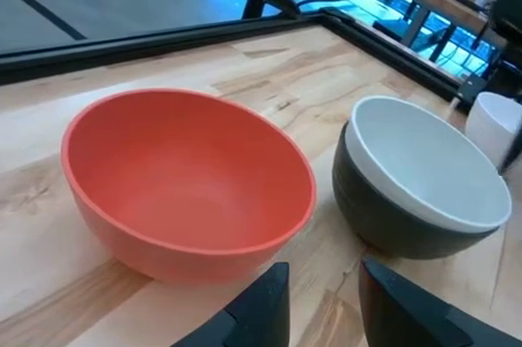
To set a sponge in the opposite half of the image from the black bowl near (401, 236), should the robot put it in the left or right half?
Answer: left
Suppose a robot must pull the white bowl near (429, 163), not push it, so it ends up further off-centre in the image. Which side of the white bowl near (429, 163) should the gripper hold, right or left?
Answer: right
